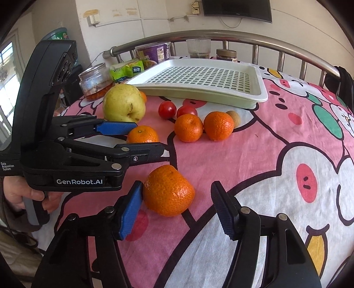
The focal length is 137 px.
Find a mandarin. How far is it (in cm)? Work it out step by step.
Pixel: (142, 134)
Endpoints: (128, 134), (157, 133)
Span in pixels = √((157 − 128)² + (134 − 133)²) = 29 px
True span ≈ 3.6 cm
Depth = focal length × true span / span in pixels = 137 × 3.6 / 29 = 17.0 cm
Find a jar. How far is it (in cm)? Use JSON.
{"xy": [95, 81], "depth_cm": 31.5}
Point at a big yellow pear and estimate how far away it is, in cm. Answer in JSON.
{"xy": [124, 104], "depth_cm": 17.4}
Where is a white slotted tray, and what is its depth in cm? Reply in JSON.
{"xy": [261, 93], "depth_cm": 18.6}
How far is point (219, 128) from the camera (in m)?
0.154
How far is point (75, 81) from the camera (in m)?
0.694
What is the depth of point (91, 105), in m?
0.327
